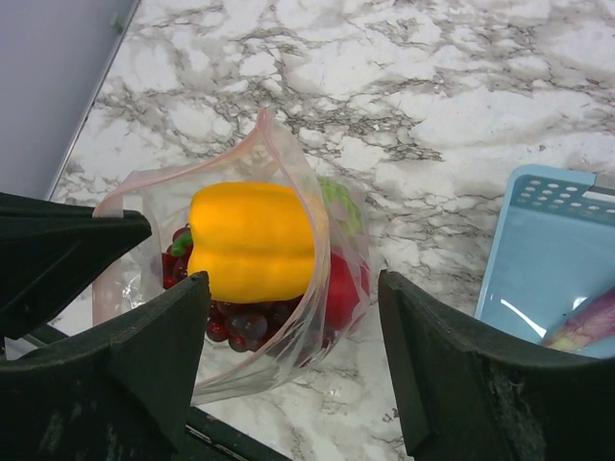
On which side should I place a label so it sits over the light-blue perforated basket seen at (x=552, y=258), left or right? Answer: Right.
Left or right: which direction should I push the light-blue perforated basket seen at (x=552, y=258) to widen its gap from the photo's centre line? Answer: Right.
